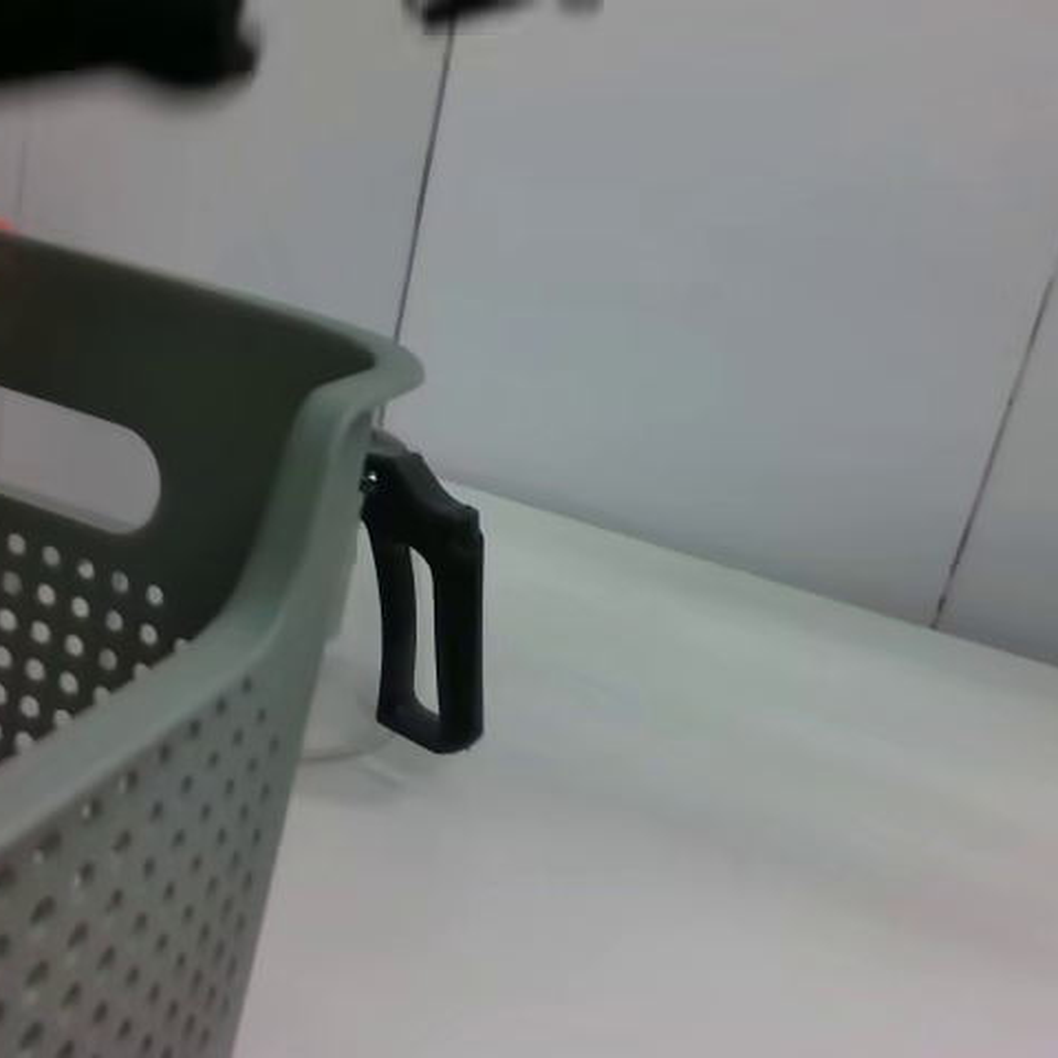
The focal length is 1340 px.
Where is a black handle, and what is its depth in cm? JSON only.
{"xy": [413, 516], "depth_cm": 46.8}
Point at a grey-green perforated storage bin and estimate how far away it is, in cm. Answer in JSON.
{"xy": [54, 704], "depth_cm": 33.5}
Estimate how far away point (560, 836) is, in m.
0.491
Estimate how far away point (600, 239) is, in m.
0.842
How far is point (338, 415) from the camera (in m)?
0.221
